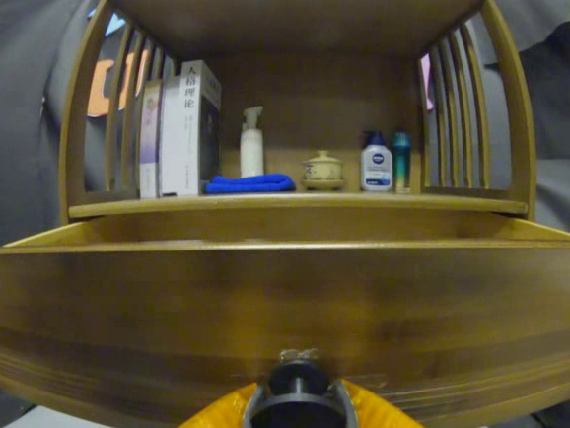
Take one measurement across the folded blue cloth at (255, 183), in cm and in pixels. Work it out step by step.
Real size ~ 14.5 cm
Opposite edges: (205, 186), (294, 182)
Size in pixels = sqrt((294 - 205)**2 + (186 - 182)**2) = 89 px
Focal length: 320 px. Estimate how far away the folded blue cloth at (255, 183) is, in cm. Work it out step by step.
Depth = focal length * real size / size in pixels = 320 * 14.5 / 89 = 52.1 cm
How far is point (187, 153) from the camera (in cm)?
46.2
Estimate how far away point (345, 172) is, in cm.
64.1
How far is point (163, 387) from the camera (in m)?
0.14
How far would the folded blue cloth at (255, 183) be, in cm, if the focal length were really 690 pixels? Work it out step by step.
Depth = focal length * real size / size in pixels = 690 * 14.5 / 89 = 112.4 cm
